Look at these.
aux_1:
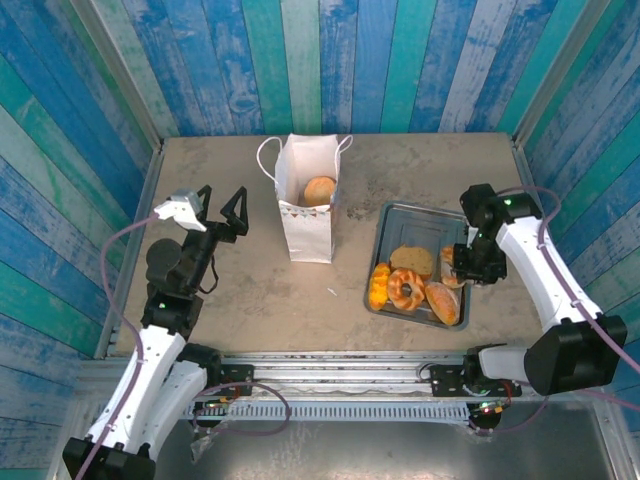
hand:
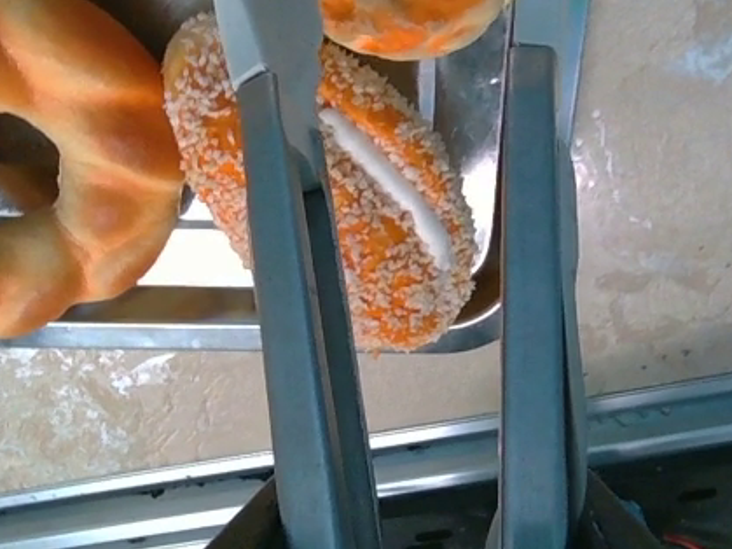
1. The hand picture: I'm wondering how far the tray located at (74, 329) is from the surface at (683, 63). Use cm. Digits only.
22.1
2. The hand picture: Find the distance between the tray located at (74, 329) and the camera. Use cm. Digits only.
25.0
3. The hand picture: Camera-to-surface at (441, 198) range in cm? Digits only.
18.0
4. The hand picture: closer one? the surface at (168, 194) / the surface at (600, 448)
surface at (168, 194)
